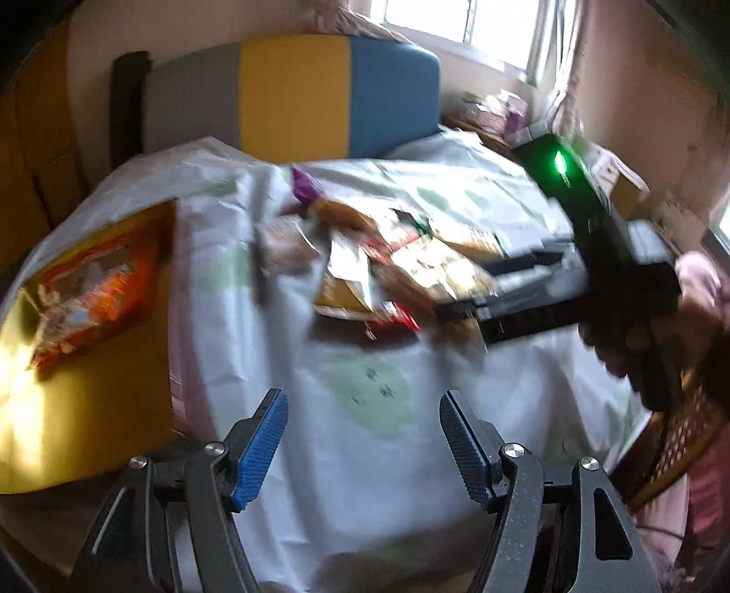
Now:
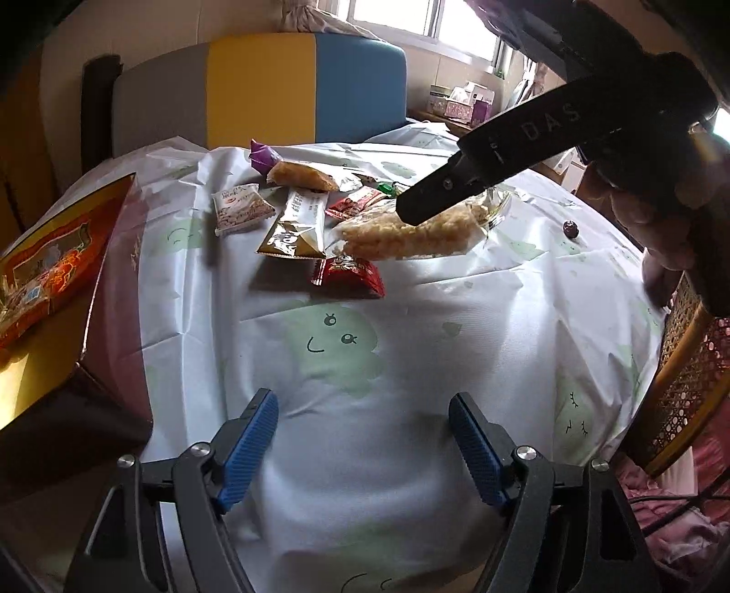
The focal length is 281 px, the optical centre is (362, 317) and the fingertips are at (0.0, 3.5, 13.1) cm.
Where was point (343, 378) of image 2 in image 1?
[379, 425]
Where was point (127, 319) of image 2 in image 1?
[187, 356]
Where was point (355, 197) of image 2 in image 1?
[392, 237]
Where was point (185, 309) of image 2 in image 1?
[243, 354]
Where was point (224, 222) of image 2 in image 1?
[272, 263]
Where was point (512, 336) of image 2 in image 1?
[520, 386]
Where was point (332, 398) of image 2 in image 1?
[369, 441]
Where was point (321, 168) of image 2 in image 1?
[361, 204]
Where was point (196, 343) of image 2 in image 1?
[258, 388]
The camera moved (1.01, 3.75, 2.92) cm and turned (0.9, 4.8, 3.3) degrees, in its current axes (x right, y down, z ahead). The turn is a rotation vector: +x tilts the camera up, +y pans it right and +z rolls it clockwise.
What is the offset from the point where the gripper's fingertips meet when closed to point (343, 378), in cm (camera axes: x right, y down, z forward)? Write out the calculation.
Same point in image 1: (379, 425)
Lens distortion: too large to triangulate
Depth by eye ~ 12.7 cm
Right of the camera = (x - centre x) * depth / focal length = (343 - 362) * 12.7 / 281 = -0.9 cm
Down from the camera = (y - centre y) * depth / focal length = (378 - 317) * 12.7 / 281 = 2.8 cm
From the fingertips = (right, down, depth) - fingertips = (-0.9, 2.8, 12.7) - (0.0, 3.5, 13.1) = (-0.9, -0.7, -0.4) cm
Between the fingers? yes
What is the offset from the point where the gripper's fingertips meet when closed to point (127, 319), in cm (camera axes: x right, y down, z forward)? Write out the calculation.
Same point in image 1: (187, 356)
Lens distortion: too large to triangulate
Depth by eye ~ 11.1 cm
Right of the camera ~ -12.7 cm
Down from the camera ~ 0.1 cm
From the fingertips = (right, down, depth) - fingertips = (-12.7, 0.1, 11.1) - (0.0, 3.5, 13.1) = (-12.7, -3.4, -2.0) cm
Between the fingers? no
